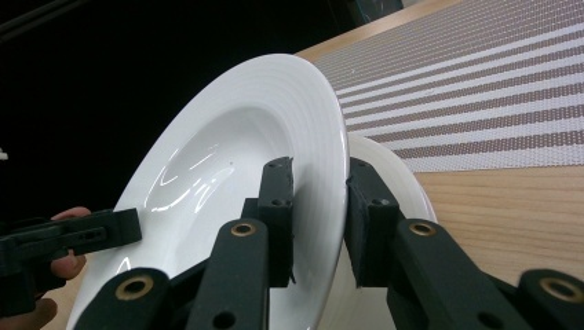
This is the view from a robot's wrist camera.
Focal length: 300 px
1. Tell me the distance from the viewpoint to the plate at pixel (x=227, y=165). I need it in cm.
around 20.9 cm
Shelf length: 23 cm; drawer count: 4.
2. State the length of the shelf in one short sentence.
The shelf is 23 cm long.
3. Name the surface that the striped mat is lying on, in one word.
Table
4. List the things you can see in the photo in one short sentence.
There are two white dishes, a striped woven mat, black gripper parts and some fingertips.
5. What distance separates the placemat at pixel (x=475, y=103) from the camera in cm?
around 21.9 cm
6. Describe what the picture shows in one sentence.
A black gripper holds a shiny white plate tilted up by its rim, with another white dish behind it and a striped mat nearby.
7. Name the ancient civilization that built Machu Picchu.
The Inca
